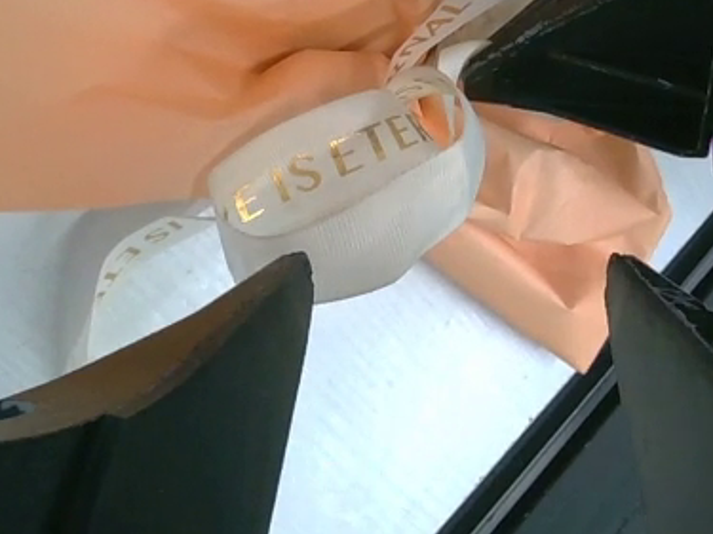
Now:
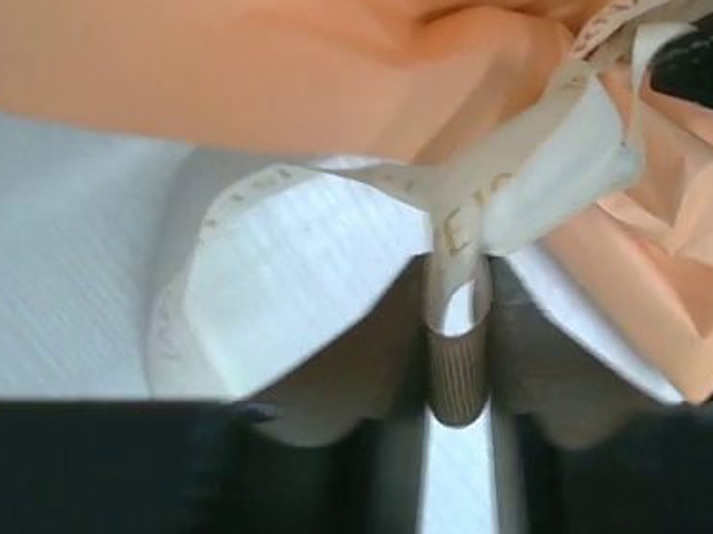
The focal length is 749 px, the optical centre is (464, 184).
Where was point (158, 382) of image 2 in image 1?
hidden
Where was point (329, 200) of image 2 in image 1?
[205, 242]
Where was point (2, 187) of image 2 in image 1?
out of view
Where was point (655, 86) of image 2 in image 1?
[470, 97]
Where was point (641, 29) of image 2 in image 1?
[443, 52]
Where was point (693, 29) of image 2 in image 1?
[488, 43]
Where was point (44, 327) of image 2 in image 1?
out of view
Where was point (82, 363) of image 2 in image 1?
out of view
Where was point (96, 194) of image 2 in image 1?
out of view
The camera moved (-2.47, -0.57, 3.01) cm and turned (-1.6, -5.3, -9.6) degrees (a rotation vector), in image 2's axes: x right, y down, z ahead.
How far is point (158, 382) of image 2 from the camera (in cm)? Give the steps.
In image 1: hidden, so can't triangulate
Estimated depth ~ 23.3 cm
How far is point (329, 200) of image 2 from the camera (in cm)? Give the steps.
In image 1: (205, 242)
Lens distortion: small
Without the rotation = (205, 242) rotated by (1.6, 5.3, 9.6) degrees = (276, 183)
Shift in x = 276 - 329 = -53 px
Pixels from centre = 276 - 464 = -188 px
Depth = (focal length * move right - pixels from centre * move ahead) / shift = (749 * (-2.47) - (-188) * 3.01) / (-53) = (-1850.03 - (-565.88)) / (-53) = -1284.15 / (-53) = 24.2 cm
